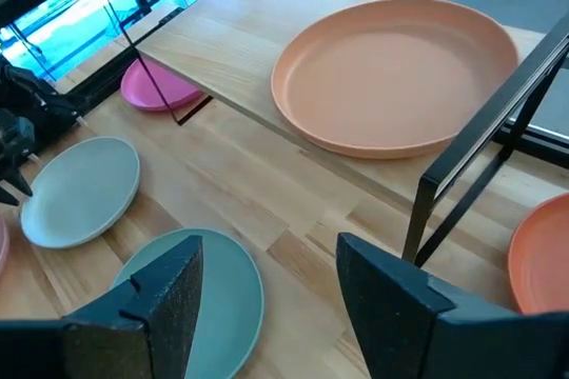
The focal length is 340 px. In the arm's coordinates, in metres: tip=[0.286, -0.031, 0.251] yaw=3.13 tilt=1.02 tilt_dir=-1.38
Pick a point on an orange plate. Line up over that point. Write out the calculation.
Orange plate: at (540, 243)
Going straight down, the gripper lands at: (338, 372)
Error right in the picture ≈ 0.201 m
Error up in the picture ≈ 0.099 m
Picture right, in the arm's axes = (cos(yaw), sin(yaw)) = (cos(3.13), sin(3.13)) = (-1.000, 0.012)
Picture up, in the arm's axes = (-sin(yaw), cos(yaw)) = (-0.012, -1.000)
Move = error right * picture right + error up * picture up = 0.201 * (-1.000, 0.012) + 0.099 * (-0.012, -1.000) = (-0.202, -0.097) m
Goal = tip + move = (0.286, -0.031) + (-0.202, -0.097) = (0.084, -0.128) m
Length of the move = sqrt((-0.202)^2 + (-0.097)^2) = 0.224 m
Lined up to begin with (within 0.02 m)? 0.224 >= 0.02, so no
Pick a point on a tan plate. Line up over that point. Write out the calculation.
Tan plate: at (392, 70)
Going straight down, the gripper lands at: (338, 372)
Error right in the picture ≈ 0.094 m
Error up in the picture ≈ 0.215 m
Picture right, in the arm's axes = (cos(yaw), sin(yaw)) = (cos(3.13), sin(3.13)) = (-1.000, 0.012)
Picture up, in the arm's axes = (-sin(yaw), cos(yaw)) = (-0.012, -1.000)
Move = error right * picture right + error up * picture up = 0.094 * (-1.000, 0.012) + 0.215 * (-0.012, -1.000) = (-0.097, -0.214) m
Goal = tip + move = (0.286, -0.031) + (-0.097, -0.214) = (0.189, -0.245) m
Length of the move = sqrt((-0.097)^2 + (-0.214)^2) = 0.235 m
Lined up to begin with (within 0.02 m)? 0.235 >= 0.02, so no
